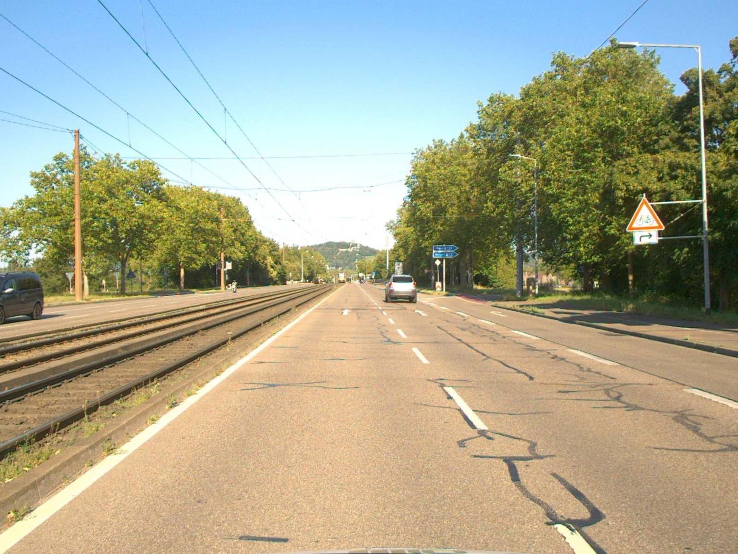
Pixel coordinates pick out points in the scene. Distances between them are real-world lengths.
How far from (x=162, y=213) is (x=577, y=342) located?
6164 centimetres

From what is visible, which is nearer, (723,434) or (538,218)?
(723,434)

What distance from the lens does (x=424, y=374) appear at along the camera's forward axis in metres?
11.8

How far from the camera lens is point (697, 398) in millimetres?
9635

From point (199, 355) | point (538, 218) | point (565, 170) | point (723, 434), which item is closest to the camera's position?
point (723, 434)

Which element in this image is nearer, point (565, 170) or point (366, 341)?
point (366, 341)

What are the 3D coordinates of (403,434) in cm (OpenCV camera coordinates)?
(34, 149, 740)

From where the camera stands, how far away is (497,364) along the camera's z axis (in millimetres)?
13344

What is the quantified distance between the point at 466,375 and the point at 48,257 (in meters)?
58.1

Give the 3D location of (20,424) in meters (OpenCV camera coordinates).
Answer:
(-4.11, 1.65, 8.79)

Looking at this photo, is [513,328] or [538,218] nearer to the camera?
[513,328]

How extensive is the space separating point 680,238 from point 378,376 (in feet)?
61.3

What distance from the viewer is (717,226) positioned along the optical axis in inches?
971

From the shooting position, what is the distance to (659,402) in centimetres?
928

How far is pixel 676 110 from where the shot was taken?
3643cm

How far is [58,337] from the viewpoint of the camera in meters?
21.0

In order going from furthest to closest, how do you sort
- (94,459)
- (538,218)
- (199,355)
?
(538,218), (199,355), (94,459)

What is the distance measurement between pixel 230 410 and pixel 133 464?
8.14ft

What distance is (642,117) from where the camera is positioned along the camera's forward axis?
36026mm

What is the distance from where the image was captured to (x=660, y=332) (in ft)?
66.2

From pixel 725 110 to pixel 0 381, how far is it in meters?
29.9

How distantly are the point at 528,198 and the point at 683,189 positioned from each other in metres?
25.8

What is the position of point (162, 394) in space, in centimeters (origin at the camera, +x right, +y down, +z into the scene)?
(-283, 153, 1022)
